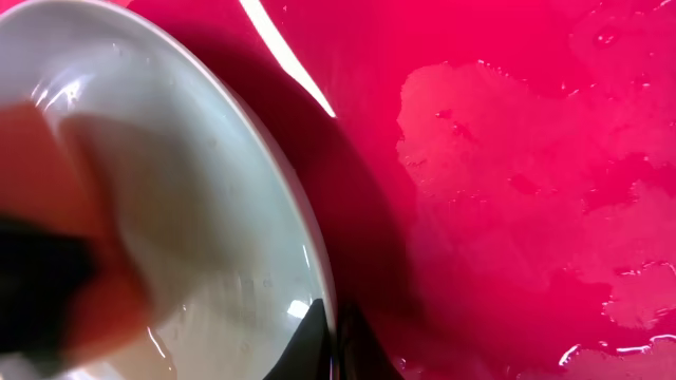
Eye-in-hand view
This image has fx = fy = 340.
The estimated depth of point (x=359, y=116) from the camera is 8.7 cm.
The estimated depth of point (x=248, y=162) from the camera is 10.1 cm.
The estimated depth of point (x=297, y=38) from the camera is 9.1 cm.
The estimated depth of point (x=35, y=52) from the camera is 11.3 cm.
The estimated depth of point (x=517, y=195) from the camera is 7.5 cm.
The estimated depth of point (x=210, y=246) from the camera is 11.3 cm.
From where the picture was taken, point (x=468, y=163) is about 7.8 cm away.
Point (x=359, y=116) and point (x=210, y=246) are 6.6 cm apart.
